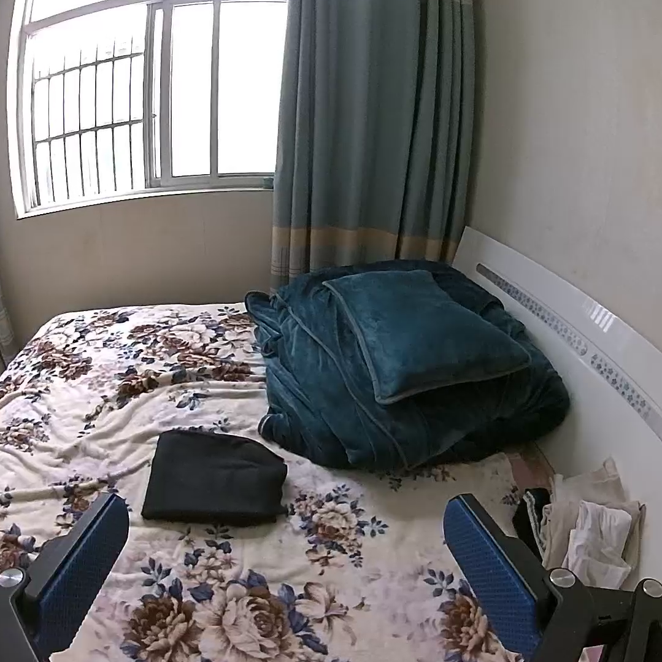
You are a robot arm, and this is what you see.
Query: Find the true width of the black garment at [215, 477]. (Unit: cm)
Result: 30.9 centimetres
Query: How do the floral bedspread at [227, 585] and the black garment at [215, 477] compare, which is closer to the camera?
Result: the floral bedspread
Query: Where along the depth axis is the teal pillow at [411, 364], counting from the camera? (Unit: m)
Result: 0.808 metres
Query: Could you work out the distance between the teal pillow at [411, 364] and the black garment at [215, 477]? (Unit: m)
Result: 0.505 metres
